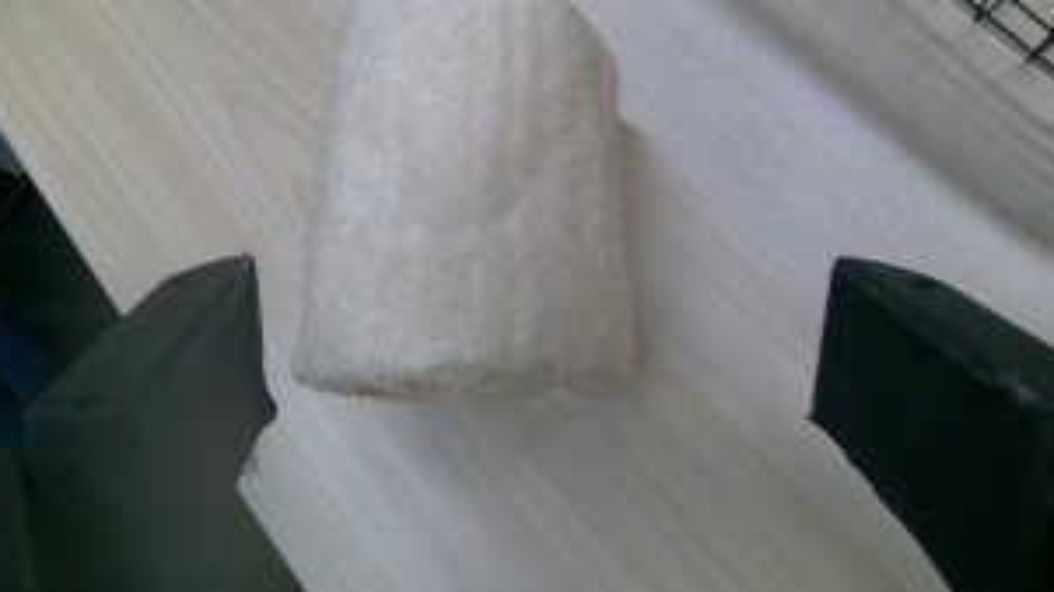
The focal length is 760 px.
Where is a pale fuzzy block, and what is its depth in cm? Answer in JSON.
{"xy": [463, 296], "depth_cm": 12.6}
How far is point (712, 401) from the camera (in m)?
0.167
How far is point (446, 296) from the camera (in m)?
0.126
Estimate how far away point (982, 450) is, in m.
0.070
